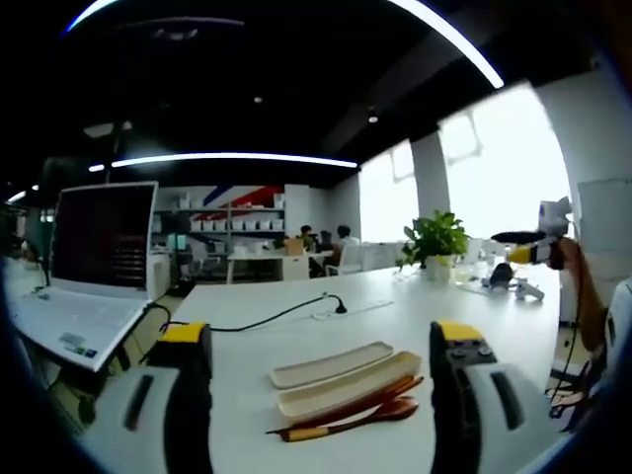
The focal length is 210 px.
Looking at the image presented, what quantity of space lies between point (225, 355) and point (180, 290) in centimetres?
390.7

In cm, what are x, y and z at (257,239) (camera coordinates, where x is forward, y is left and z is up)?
(501.2, 164.1, -13.8)

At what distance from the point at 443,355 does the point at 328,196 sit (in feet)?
19.733

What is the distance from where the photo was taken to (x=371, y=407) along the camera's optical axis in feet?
0.666

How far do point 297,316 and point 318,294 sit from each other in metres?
0.255

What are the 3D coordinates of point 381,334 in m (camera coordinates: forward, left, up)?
(0.446, -0.143, -0.244)

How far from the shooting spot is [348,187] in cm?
517.1

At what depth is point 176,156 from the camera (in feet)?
9.806

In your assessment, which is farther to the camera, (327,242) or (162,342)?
(327,242)

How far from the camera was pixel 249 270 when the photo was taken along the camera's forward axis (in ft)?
14.068

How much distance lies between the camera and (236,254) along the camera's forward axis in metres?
3.059

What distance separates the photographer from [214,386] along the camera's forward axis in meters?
0.230

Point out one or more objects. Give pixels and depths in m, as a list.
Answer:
- counter (296,336): 0.460 m
- cutlery case (346,382): 0.264 m

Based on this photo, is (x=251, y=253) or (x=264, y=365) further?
(x=251, y=253)

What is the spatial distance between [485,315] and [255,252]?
10.089 feet

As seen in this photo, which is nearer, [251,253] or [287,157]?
[251,253]

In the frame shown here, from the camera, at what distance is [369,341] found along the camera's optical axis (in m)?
0.417

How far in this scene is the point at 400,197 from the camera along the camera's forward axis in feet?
11.604
